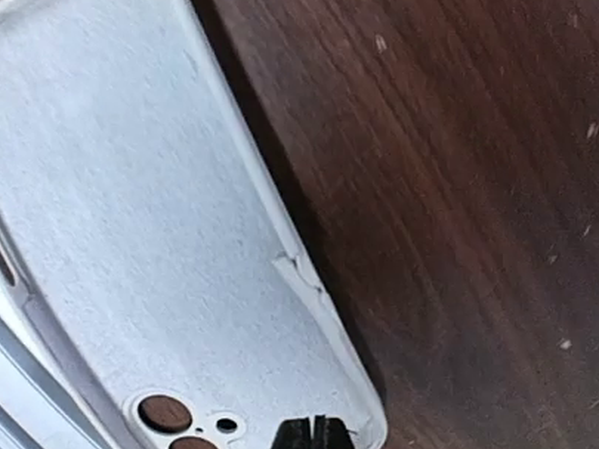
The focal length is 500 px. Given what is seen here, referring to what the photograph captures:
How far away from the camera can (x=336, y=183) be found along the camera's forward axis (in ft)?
0.39

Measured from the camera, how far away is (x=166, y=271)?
0.403ft

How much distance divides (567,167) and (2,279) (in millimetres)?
156

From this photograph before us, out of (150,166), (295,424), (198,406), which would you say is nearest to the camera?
(295,424)

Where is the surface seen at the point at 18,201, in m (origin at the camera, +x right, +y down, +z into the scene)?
(-0.073, -0.005, 0.117)

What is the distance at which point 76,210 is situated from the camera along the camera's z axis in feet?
0.39

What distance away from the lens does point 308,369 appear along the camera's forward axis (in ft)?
0.43

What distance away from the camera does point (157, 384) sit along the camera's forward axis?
0.442ft

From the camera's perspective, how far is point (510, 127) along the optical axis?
0.11 meters

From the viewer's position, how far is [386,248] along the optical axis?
0.12 metres

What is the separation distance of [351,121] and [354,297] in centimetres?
4.5

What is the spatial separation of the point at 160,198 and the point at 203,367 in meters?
0.05

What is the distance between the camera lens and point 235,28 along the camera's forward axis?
0.11 m

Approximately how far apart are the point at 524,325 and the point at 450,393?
0.03 metres

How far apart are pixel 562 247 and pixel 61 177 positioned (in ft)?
0.44

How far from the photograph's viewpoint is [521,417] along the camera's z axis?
14.4 cm

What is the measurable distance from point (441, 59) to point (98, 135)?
0.273 feet

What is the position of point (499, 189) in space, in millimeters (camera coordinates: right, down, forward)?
(50, -8, 120)

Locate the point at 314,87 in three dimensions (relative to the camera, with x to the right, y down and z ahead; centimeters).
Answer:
(0.3, -3.1, 11.1)

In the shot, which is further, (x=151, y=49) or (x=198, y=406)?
(x=198, y=406)

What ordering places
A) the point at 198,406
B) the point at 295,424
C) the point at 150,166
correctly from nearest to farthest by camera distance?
the point at 295,424, the point at 150,166, the point at 198,406

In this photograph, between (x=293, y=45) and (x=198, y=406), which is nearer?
(x=293, y=45)
